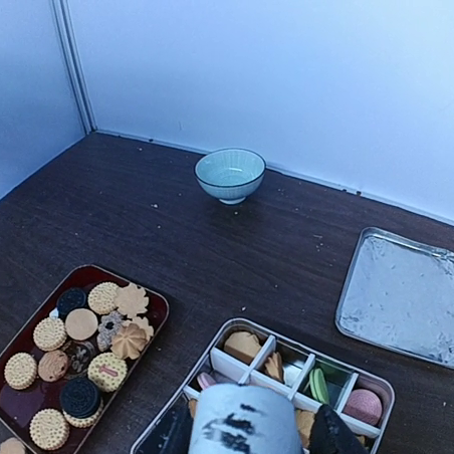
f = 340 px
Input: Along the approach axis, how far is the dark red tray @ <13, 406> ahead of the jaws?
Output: approximately 0.136 m
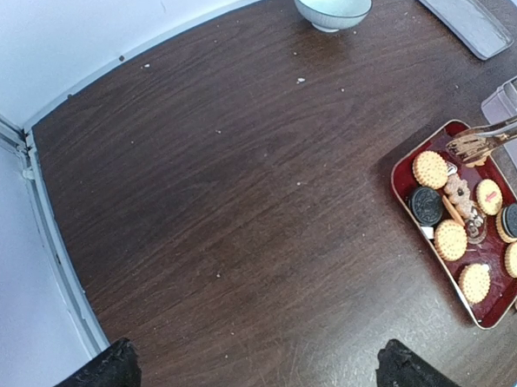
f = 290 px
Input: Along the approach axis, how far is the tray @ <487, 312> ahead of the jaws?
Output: approximately 0.135 m
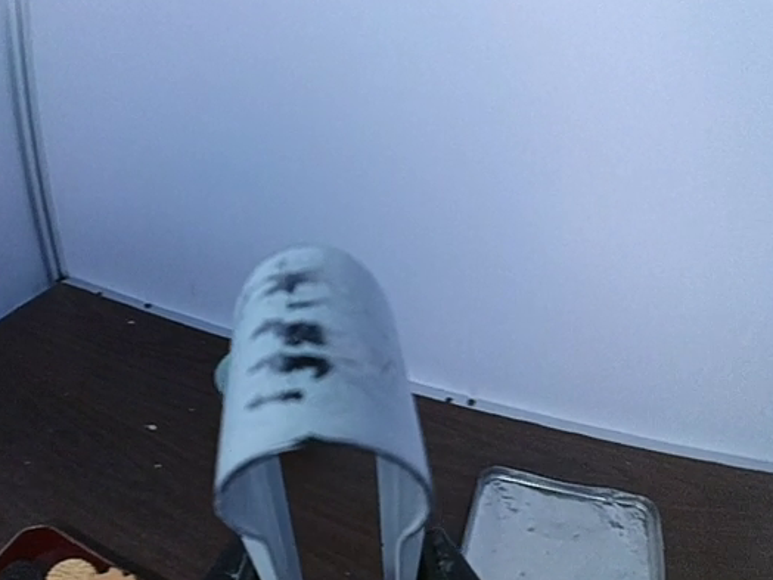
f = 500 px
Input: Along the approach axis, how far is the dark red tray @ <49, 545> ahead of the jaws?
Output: approximately 0.159 m
